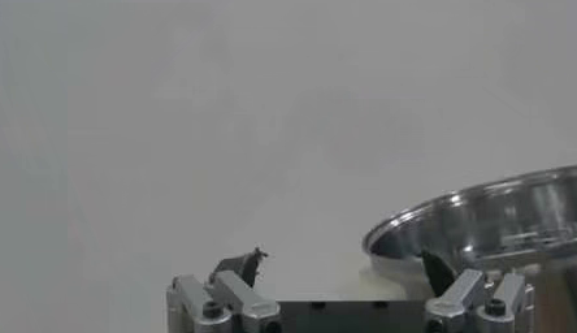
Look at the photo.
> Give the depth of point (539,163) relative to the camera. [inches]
28.5 inches
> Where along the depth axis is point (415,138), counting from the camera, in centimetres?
71.3 centimetres
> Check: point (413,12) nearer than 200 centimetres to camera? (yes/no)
Yes
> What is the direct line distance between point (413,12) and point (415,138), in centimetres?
21.1 centimetres
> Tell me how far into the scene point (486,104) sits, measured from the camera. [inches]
28.1 inches
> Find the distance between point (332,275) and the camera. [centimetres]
73.3 centimetres
